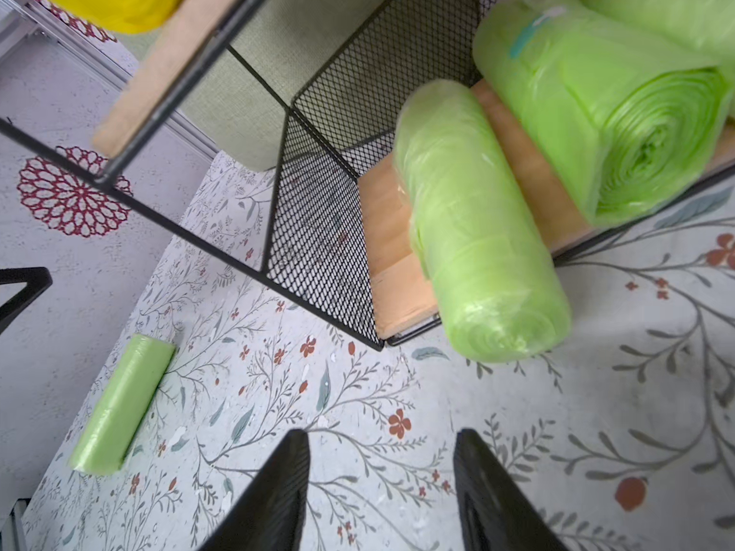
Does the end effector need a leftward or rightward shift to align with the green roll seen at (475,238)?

right

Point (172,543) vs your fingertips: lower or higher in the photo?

lower

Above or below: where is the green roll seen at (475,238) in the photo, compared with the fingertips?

above

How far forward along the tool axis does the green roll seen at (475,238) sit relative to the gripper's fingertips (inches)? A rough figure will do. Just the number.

2

